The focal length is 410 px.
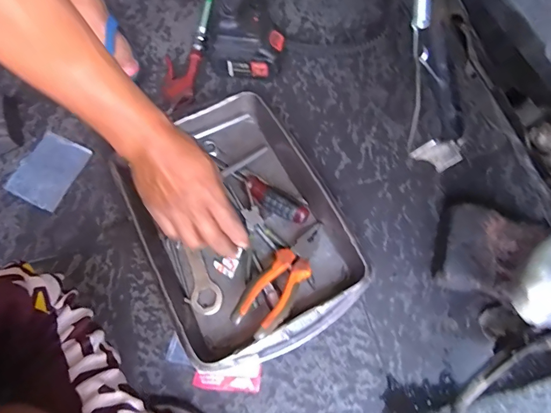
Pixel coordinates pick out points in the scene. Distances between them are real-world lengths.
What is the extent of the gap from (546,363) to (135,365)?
50.0 centimetres

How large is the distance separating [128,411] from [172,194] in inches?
8.02

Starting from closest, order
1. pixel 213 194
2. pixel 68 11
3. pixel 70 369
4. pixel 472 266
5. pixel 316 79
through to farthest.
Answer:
1. pixel 70 369
2. pixel 68 11
3. pixel 213 194
4. pixel 472 266
5. pixel 316 79

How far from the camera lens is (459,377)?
48.2cm

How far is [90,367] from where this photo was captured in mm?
291

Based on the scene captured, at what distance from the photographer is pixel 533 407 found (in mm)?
469

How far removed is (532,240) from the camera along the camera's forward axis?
516 mm

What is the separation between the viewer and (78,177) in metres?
0.619

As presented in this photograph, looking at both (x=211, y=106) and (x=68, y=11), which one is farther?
(x=211, y=106)

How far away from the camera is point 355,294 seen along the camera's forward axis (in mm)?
488

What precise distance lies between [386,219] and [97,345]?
0.400m

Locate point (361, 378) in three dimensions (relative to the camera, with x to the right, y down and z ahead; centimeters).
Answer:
(10.4, 20.8, 49.1)

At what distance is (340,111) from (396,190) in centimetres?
15.9

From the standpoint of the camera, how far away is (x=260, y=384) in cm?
49.0

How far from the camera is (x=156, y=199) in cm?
42.2

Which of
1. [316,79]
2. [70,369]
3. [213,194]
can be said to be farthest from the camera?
[316,79]

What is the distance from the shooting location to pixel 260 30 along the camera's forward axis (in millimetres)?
633

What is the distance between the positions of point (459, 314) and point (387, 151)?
249mm

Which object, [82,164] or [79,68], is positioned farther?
[82,164]

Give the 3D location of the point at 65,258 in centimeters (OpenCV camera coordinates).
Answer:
(-29.2, 7.3, 56.6)

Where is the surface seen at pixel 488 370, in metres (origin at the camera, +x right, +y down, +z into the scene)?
(0.231, 0.178, 0.441)

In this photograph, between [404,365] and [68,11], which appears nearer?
[68,11]

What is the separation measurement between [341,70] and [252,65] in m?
0.150
